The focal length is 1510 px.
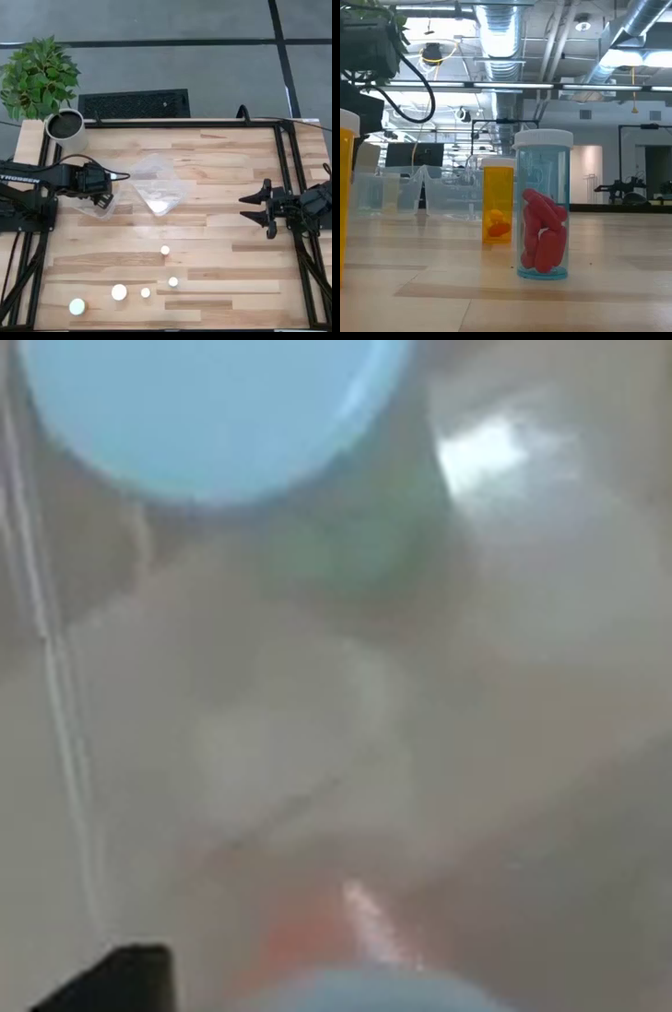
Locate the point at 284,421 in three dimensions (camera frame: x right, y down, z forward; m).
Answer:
(-0.003, -0.016, 0.093)

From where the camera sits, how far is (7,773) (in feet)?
0.53

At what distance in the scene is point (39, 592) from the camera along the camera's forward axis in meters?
0.16

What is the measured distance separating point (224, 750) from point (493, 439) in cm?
4.3

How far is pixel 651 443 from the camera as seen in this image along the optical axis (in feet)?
0.51

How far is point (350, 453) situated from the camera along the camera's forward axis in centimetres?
9.5

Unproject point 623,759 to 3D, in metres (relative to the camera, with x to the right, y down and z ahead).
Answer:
(0.029, 0.009, 0.155)

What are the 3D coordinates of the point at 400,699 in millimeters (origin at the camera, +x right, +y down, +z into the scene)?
(7, 3, 157)

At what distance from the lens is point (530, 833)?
0.15 m

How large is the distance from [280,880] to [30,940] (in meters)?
0.03

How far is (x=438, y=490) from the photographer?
155 mm

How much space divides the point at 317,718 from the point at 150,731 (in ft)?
0.06

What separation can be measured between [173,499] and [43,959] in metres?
0.08

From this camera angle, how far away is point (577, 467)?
15.7 cm

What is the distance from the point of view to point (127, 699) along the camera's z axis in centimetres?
16.0

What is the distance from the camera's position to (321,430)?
0.305ft
